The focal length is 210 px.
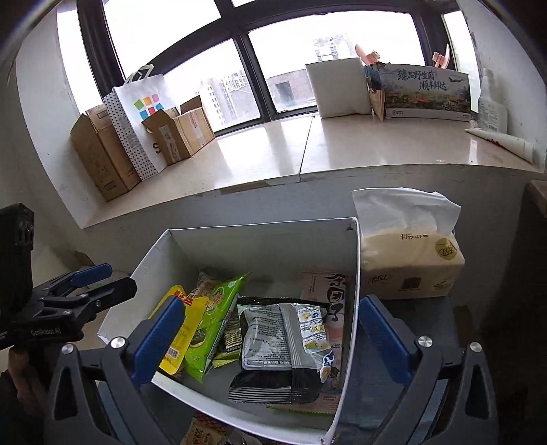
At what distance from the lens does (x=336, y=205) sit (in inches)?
12.44

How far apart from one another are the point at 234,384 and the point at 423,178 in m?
0.343

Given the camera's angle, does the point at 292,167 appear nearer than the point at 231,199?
Yes

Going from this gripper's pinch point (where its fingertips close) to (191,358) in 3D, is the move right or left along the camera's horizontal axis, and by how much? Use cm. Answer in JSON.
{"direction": "left", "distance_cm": 9.1}

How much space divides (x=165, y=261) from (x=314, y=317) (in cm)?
24.9

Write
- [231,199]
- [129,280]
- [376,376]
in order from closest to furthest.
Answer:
[129,280] → [376,376] → [231,199]

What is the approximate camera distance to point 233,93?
72.2cm

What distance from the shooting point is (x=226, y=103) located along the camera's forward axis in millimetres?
759

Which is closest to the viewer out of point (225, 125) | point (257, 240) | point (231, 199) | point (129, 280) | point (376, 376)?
point (129, 280)

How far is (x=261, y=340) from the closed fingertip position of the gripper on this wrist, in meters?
0.069

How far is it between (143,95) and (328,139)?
0.734m

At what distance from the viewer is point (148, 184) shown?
612 mm

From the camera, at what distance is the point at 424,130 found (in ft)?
1.060

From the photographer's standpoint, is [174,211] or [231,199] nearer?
[231,199]

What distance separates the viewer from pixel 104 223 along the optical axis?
531 millimetres

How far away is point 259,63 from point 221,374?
3.070 ft

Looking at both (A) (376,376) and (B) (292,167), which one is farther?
(B) (292,167)

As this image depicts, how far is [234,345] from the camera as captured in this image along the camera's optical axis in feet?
0.669

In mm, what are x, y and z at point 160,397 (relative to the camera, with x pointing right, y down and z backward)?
(-165, 241, -215)

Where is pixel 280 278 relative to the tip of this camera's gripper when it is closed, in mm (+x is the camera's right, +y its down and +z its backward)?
(15, 23, -175)

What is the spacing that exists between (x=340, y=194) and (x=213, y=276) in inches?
10.07

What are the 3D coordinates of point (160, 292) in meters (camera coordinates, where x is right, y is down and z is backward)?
(-0.176, 0.090, -0.299)

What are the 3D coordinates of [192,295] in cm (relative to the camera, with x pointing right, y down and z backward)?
(-11.7, 8.8, -29.7)

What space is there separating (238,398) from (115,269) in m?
0.927

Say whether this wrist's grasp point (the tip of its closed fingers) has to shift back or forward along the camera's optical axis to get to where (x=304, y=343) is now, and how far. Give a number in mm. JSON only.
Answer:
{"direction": "forward", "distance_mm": 39}

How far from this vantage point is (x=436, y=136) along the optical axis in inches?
11.40

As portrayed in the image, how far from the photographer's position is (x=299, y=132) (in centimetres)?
48.2
